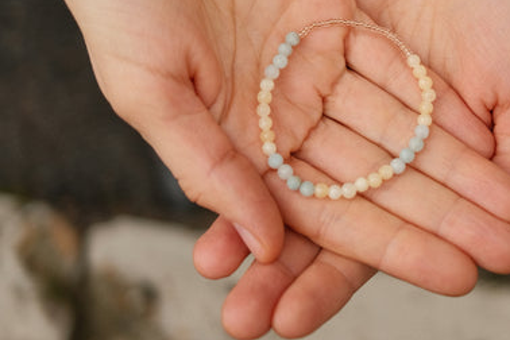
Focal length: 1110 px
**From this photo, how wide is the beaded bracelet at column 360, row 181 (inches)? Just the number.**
2.4

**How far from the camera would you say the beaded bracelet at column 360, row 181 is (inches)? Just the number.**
15.0

